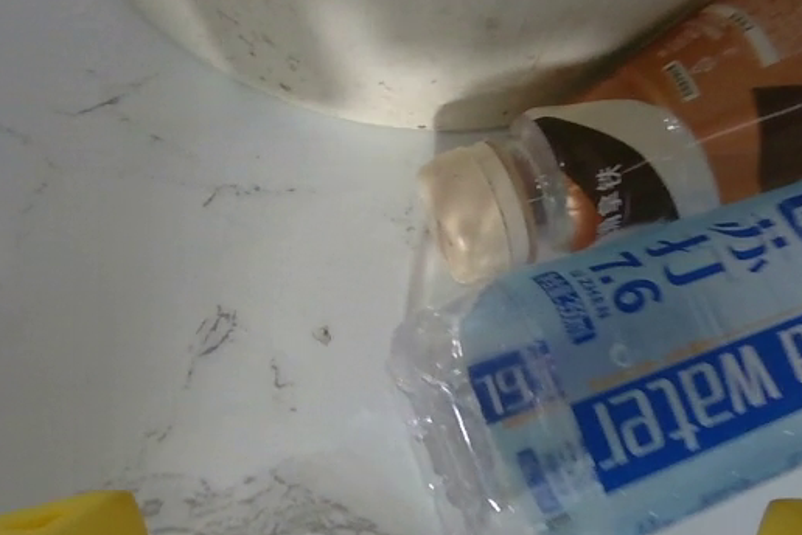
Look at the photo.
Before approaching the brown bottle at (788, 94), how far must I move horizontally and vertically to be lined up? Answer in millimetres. Right 74 millimeters; up 54 millimeters.
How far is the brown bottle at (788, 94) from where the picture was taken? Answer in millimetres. Around 133 millimeters.
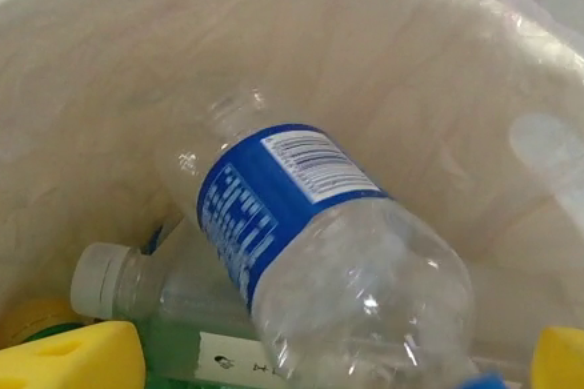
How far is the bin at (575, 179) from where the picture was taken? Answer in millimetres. Around 208 millimeters.
